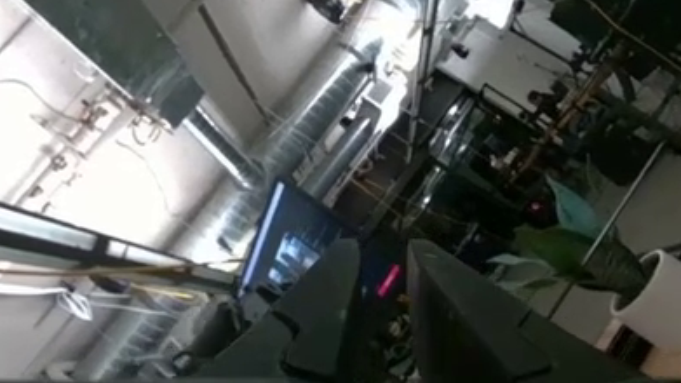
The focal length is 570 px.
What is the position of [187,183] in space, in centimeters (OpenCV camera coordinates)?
(-112.5, -6.1, 412.5)

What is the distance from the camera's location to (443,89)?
517.1 centimetres

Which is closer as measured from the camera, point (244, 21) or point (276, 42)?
point (244, 21)

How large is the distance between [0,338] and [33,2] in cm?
240.3

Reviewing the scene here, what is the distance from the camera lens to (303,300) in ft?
0.259

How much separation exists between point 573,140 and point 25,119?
4.028 m

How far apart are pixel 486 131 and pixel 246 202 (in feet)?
7.327

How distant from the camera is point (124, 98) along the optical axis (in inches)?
118.65

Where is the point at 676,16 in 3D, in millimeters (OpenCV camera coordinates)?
(2267, -1182, 3741)

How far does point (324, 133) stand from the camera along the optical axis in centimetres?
498.6

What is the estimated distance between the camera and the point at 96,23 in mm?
2128

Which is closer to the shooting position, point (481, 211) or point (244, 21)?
point (244, 21)

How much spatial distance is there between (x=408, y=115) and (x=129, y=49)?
10.577 ft

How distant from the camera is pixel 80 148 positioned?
3017 millimetres

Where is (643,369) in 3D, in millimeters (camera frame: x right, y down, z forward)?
(363, 213, 684)

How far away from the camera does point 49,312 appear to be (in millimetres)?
3666

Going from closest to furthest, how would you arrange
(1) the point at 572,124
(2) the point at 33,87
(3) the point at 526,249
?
(3) the point at 526,249
(2) the point at 33,87
(1) the point at 572,124

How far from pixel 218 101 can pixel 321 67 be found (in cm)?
123.4

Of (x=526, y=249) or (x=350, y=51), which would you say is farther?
(x=350, y=51)

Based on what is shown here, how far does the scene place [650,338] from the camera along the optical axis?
65.8cm

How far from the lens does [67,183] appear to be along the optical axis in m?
3.017

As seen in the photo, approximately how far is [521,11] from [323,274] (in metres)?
5.189

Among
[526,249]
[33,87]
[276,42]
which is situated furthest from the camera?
[276,42]
